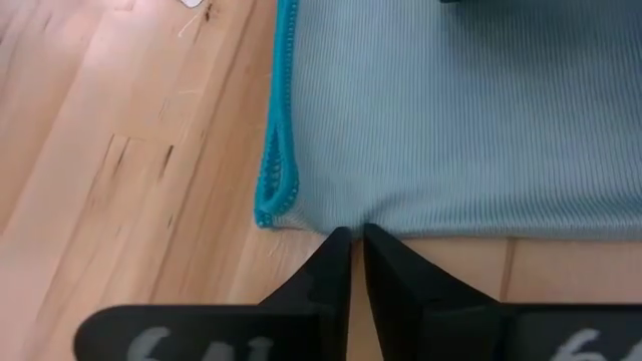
pixel [226, 172] distance from viewpoint: 4.9 in
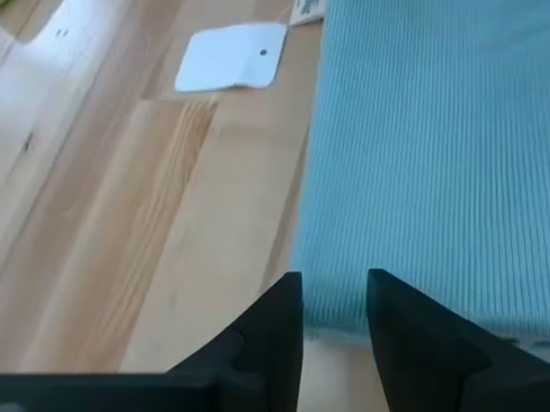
pixel [373, 284] distance from viewpoint: 3.8 in
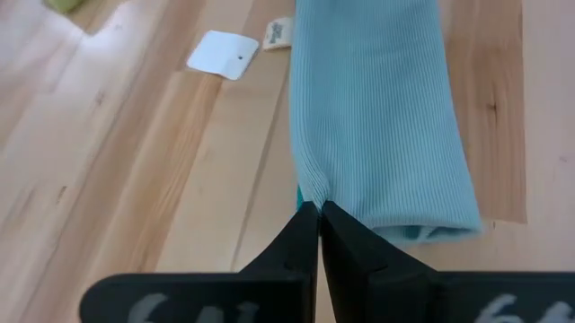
pixel [230, 95] distance from viewpoint: 7.7 in
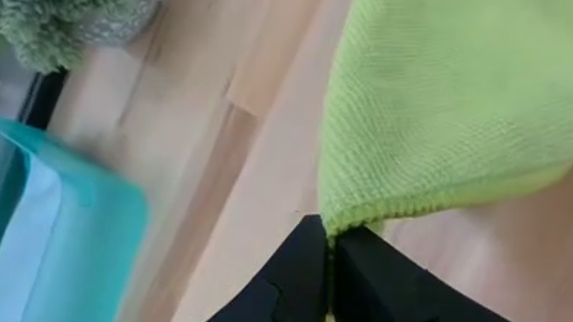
pixel [343, 5] distance from viewpoint: 9.9 in
